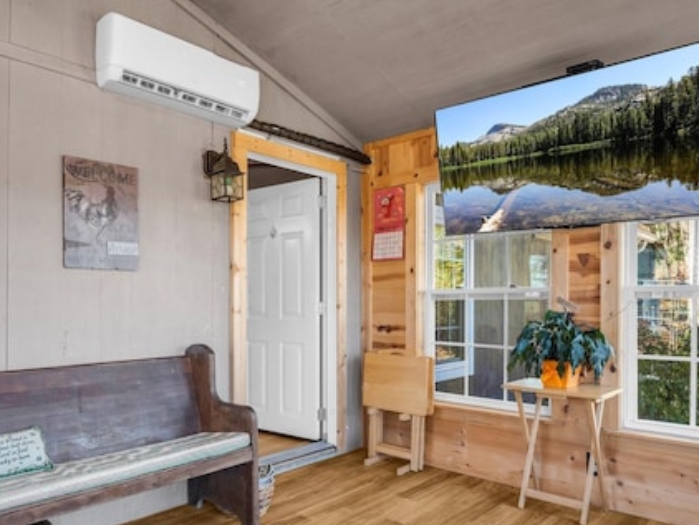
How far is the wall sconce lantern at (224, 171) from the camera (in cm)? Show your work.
Opposite edges: (224, 139), (239, 200)
Real span ~ 36.7 cm
Span in the image = sqrt((239 - 224)**2 + (200 - 139)**2) = 63 px
Focal length ~ 560 px
Distance = focal length * real span / span in the image = 560 * 36.7 / 63 = 326.2 cm
